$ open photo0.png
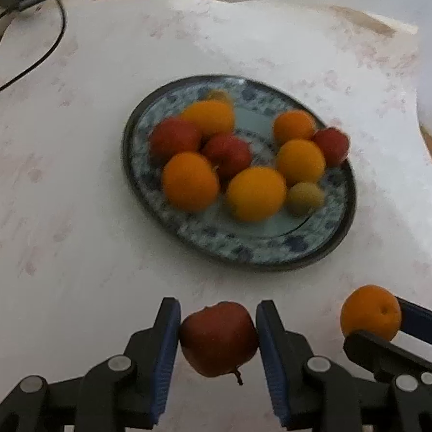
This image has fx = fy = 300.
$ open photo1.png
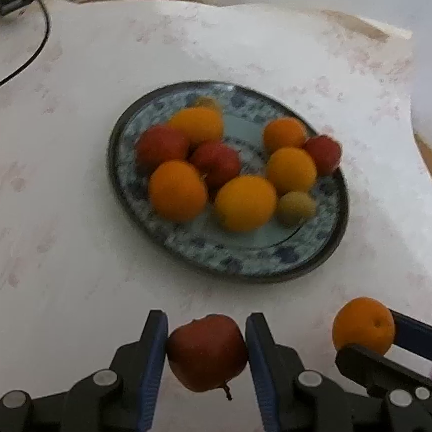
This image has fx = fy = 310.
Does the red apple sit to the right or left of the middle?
right
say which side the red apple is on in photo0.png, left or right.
right
